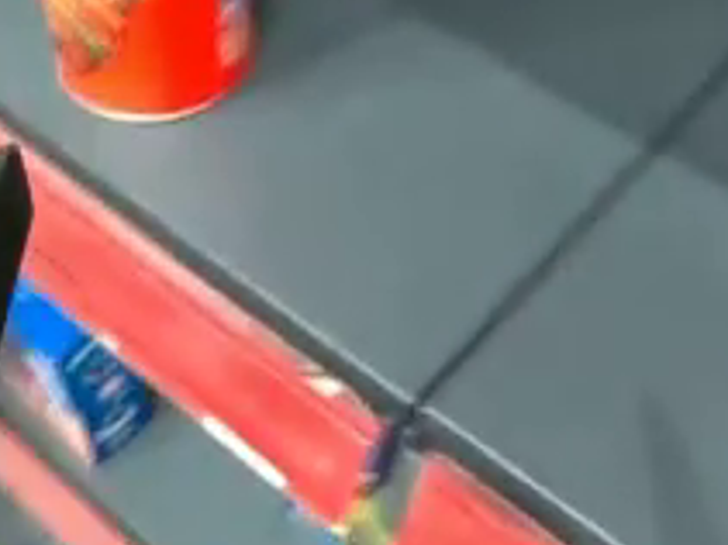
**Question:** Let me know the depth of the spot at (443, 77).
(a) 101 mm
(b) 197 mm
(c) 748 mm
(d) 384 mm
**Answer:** (d)

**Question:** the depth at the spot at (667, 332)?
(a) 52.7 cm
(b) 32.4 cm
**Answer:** (b)

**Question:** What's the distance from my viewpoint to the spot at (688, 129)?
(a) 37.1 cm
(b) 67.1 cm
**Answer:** (a)

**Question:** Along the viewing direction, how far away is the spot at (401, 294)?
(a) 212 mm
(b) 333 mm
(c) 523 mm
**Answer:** (b)

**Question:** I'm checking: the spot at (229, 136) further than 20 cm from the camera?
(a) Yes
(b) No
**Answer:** (a)

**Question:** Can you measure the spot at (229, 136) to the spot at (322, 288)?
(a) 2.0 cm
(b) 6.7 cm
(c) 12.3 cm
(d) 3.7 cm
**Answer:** (b)

